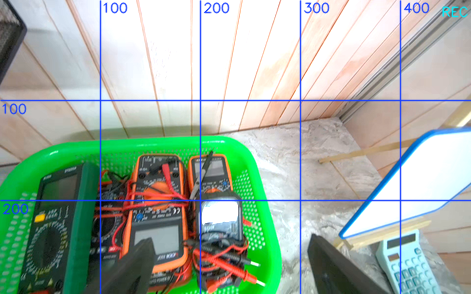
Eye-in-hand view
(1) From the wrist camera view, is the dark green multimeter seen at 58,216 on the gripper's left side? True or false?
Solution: True.
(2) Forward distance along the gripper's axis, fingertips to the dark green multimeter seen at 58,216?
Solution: Approximately 0.097 meters.
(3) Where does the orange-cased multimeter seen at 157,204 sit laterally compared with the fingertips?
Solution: Left: 0.109 meters.
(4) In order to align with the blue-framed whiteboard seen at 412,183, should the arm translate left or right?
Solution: Right.
